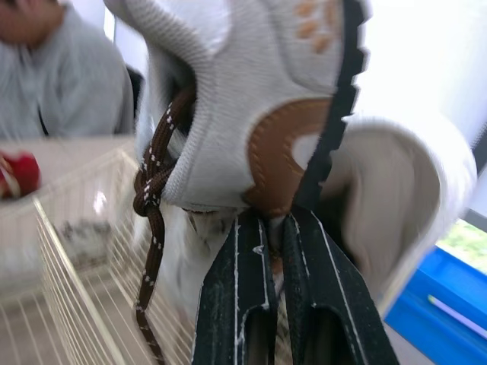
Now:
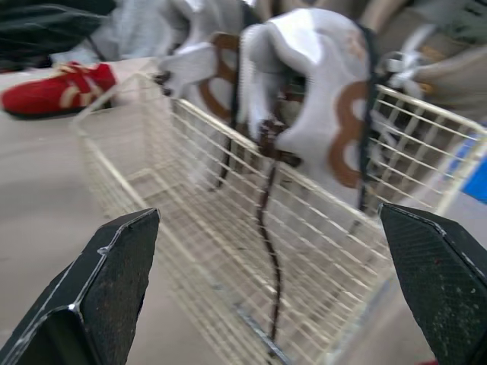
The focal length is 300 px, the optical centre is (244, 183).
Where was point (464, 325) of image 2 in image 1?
on the gripper
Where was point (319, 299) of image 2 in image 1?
out of view
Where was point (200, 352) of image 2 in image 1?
out of view
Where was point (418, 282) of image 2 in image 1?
on the gripper
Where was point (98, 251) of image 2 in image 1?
on the gripper
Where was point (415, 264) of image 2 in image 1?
on the gripper
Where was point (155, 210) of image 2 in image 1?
on the gripper
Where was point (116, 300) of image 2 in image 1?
on the gripper
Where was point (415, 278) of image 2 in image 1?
on the gripper
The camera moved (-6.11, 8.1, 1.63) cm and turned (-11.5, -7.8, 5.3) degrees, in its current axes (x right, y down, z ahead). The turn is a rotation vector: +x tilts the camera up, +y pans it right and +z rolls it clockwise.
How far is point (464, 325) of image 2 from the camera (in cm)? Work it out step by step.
In image 1: it moves with the camera, so can't triangulate
Estimated depth ≈ 6.3 cm
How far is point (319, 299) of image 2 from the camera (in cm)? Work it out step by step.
In image 1: out of view, so can't triangulate
Estimated depth ≈ 25.8 cm
